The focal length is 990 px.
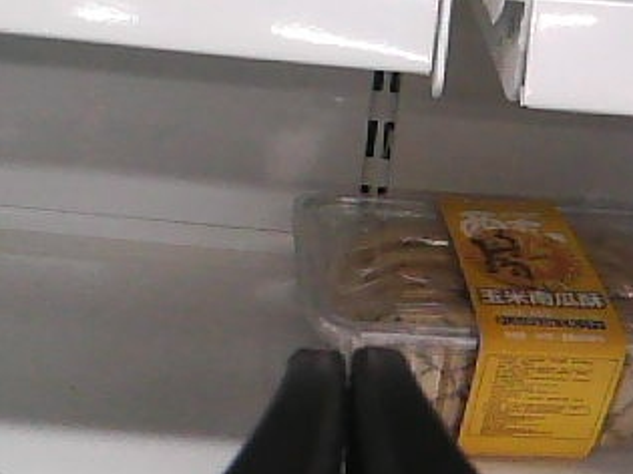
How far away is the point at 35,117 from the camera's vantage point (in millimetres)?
679

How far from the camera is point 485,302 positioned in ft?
1.639

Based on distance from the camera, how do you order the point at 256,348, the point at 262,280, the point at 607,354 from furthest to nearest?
1. the point at 262,280
2. the point at 256,348
3. the point at 607,354

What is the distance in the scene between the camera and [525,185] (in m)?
0.678

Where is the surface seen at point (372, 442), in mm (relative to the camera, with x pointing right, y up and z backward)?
(5, -19, -94)

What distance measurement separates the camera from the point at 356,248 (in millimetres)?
563

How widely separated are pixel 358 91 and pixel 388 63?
1.263 ft

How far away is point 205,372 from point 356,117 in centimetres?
19.9

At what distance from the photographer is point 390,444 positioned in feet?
0.306

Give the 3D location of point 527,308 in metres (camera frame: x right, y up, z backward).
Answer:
(0.106, -0.036, -0.498)

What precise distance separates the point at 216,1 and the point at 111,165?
0.434m

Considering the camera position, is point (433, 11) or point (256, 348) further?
point (256, 348)

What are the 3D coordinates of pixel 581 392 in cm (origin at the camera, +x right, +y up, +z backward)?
(13.3, -7.8, -50.0)

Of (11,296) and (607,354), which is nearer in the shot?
(607,354)

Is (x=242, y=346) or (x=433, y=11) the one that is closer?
(x=433, y=11)

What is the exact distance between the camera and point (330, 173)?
68.5 cm

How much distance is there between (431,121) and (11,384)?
30.9cm

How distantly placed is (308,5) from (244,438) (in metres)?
0.323

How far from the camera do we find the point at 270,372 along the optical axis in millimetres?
595

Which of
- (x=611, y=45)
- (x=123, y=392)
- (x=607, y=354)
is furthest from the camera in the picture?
(x=123, y=392)

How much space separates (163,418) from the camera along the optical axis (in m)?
0.552

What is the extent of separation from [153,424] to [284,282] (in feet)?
0.540

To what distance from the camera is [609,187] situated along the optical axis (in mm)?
676
